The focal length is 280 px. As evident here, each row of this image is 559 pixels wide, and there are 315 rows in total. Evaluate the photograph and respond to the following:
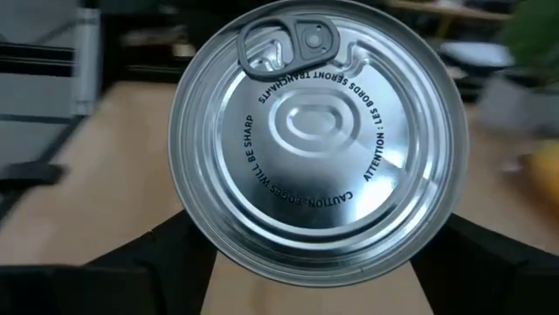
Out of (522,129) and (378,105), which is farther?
(522,129)

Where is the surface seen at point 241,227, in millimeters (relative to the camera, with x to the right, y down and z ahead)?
(-10, 18, 75)

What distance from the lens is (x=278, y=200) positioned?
77 millimetres

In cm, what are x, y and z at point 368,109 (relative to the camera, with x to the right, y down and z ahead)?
(2.5, -1.4, 8.0)

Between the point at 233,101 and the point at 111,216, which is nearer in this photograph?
the point at 233,101

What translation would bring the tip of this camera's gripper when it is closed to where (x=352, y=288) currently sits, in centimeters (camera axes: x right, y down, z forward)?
(5.1, 9.4, 13.3)

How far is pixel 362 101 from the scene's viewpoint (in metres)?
0.080

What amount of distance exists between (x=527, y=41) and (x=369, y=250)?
45.7 centimetres

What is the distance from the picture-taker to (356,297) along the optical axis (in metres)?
0.236

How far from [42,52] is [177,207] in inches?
16.36

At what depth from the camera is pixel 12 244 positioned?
0.778ft

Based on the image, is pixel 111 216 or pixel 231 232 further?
pixel 111 216

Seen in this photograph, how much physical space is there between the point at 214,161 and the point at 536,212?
42.7cm

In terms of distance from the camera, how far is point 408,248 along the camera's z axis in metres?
0.073

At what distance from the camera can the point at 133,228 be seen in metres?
0.261

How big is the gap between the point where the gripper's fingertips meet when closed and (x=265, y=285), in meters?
0.156

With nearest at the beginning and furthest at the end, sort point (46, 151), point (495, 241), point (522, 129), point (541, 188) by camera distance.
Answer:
point (495, 241) → point (46, 151) → point (541, 188) → point (522, 129)

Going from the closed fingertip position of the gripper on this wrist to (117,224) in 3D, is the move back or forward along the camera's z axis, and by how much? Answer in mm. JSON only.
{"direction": "forward", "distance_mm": 154}

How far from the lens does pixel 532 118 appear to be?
43.6 cm

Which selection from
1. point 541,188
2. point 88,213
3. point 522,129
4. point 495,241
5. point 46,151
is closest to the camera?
point 495,241

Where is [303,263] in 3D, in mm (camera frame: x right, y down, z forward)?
(6, 28, 74)

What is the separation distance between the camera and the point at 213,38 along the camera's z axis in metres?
0.083

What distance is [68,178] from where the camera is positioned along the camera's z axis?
0.978 ft

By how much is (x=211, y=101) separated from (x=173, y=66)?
18.28 inches

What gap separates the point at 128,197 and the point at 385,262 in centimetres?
28.3

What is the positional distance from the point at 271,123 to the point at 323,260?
3.9 centimetres

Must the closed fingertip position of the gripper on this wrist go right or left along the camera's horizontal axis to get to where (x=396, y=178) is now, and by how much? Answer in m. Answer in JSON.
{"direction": "right", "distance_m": 0.021}
